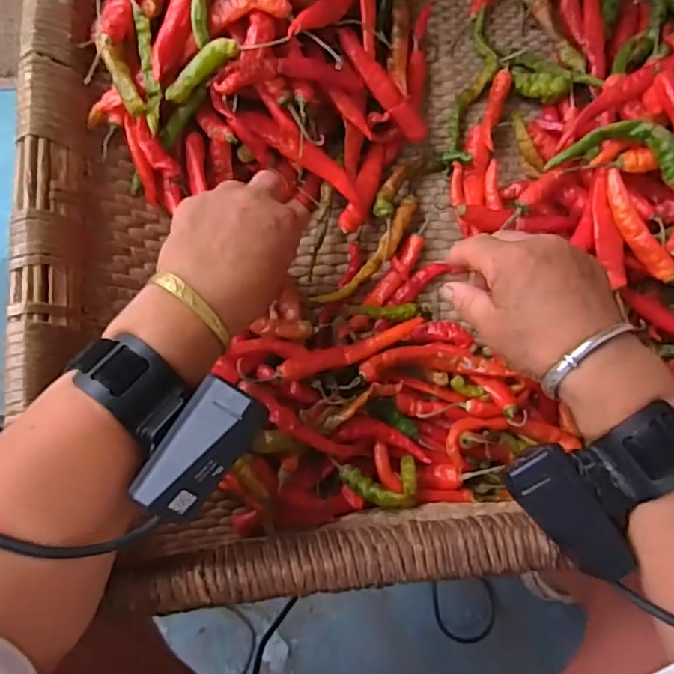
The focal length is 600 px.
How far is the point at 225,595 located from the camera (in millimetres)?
316

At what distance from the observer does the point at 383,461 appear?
0.414 m

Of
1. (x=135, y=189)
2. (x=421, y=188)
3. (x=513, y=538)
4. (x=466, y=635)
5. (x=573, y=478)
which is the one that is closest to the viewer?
(x=573, y=478)

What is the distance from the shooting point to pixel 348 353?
41.8 centimetres

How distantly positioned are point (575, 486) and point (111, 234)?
33.2 centimetres

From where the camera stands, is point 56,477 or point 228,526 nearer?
point 56,477

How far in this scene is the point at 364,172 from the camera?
45.4 cm

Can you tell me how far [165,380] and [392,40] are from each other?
0.332m

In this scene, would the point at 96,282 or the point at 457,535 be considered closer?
the point at 457,535

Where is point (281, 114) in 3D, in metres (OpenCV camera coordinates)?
(-0.038, -0.154, 0.414)

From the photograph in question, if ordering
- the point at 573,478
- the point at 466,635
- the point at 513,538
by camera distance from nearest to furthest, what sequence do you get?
the point at 573,478 → the point at 513,538 → the point at 466,635

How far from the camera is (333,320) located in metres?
0.450

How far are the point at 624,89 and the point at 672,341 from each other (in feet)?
0.608

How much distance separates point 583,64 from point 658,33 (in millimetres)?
69

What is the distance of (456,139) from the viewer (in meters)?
0.476

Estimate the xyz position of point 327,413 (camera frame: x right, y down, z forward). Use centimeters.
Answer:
(-0.6, 5.2, 41.3)

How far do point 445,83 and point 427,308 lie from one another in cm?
19.3

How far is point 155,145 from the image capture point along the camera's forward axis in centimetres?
41.9

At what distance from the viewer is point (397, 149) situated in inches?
18.68

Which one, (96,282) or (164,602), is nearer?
(164,602)

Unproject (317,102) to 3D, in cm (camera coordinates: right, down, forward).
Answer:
(-1.4, -17.0, 43.3)

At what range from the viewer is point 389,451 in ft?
1.380

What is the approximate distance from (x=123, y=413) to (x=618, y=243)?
34.5cm
